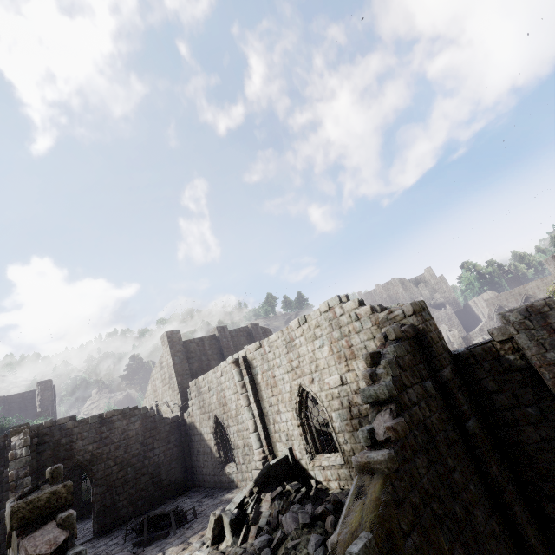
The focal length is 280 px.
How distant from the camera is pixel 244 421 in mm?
15891

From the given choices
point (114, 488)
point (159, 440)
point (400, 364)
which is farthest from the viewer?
point (159, 440)

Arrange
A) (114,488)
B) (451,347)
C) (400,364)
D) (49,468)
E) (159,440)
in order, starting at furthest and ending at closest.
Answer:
(451,347)
(159,440)
(114,488)
(400,364)
(49,468)

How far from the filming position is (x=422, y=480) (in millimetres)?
5992

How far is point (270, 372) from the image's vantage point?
14375 millimetres

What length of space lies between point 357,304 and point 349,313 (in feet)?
1.74

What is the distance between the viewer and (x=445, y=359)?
8797 mm

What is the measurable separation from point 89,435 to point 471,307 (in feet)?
223

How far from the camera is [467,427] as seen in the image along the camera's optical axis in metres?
7.88

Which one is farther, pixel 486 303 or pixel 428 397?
pixel 486 303

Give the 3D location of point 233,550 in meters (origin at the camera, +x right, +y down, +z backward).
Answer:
(-1.47, 9.14, -9.30)

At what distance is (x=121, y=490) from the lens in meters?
17.7

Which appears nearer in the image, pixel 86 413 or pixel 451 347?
pixel 451 347

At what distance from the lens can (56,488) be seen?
4609 millimetres

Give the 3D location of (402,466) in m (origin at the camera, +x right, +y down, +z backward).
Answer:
(2.62, 3.97, -5.81)

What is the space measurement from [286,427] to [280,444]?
1.13 m

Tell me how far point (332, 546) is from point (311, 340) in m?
7.93

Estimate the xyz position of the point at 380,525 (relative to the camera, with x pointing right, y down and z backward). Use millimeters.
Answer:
(1763, 4248, -4762)

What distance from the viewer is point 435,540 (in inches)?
210

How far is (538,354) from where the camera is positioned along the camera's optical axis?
781 cm

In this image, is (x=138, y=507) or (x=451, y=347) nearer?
(x=138, y=507)

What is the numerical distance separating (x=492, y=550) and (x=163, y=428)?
20.2 metres

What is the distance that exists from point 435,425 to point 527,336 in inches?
150
